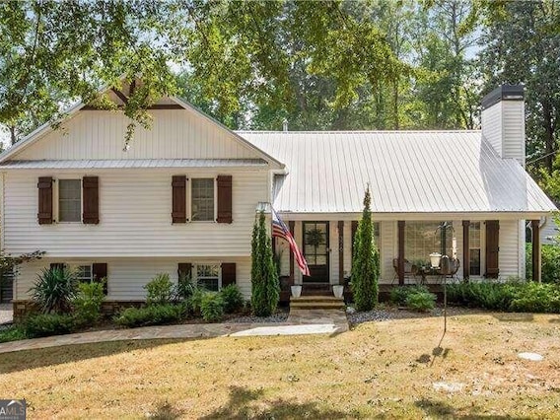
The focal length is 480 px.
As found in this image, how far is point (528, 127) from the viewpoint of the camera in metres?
27.4

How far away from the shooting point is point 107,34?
6801 mm

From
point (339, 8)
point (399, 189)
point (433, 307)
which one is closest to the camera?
point (339, 8)

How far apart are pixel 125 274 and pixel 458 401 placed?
10.3m

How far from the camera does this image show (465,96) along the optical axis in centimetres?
3044

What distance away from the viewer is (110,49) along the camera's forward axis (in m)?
7.00

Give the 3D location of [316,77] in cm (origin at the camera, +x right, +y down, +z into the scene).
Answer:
(223, -800, 2870)

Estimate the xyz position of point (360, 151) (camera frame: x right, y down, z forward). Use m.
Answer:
(2.82, -2.06, 16.67)

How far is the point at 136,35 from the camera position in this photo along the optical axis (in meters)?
7.20

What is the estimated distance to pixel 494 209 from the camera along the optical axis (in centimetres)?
1336

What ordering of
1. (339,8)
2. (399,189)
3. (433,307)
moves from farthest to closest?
(399,189), (433,307), (339,8)

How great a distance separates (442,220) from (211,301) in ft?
22.8

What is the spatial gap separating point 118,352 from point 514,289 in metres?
9.60

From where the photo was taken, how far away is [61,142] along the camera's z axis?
13250 millimetres

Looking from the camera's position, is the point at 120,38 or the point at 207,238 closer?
the point at 120,38

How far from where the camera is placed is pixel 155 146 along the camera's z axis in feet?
43.8

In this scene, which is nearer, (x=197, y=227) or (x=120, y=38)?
(x=120, y=38)

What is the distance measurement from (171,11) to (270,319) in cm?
746

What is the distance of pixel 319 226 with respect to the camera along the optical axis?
48.5ft

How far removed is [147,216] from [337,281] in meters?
5.93

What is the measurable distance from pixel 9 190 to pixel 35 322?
399 centimetres

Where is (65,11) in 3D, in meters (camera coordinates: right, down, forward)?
(-2.96, -2.74, 6.57)

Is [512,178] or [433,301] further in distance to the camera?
[512,178]
